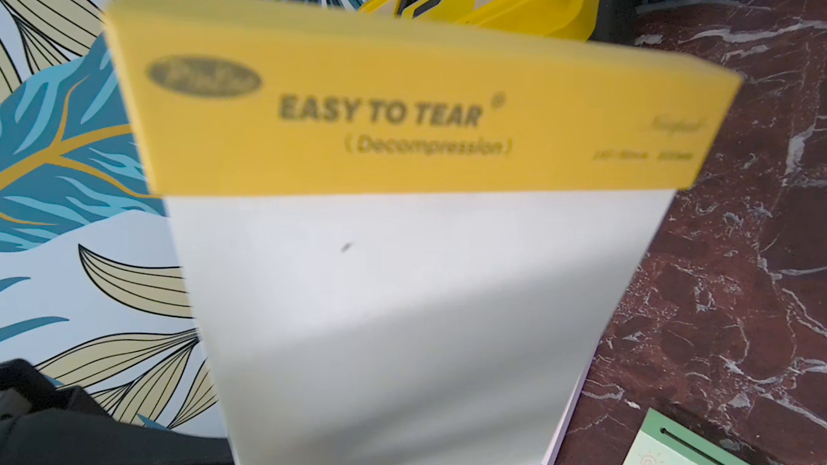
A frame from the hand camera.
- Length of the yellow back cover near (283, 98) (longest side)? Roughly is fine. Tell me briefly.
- It comes to about 9 centimetres.
